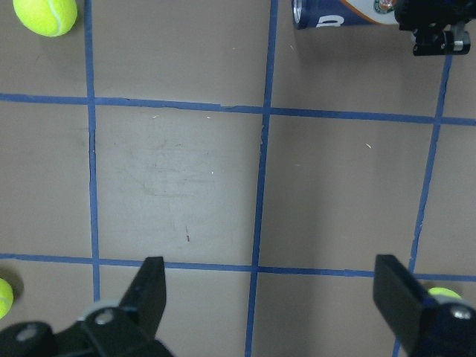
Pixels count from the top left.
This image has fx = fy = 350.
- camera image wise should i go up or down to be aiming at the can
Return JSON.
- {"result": "up"}
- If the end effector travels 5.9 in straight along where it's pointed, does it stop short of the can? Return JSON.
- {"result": true}
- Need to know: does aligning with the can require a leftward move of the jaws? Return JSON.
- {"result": false}
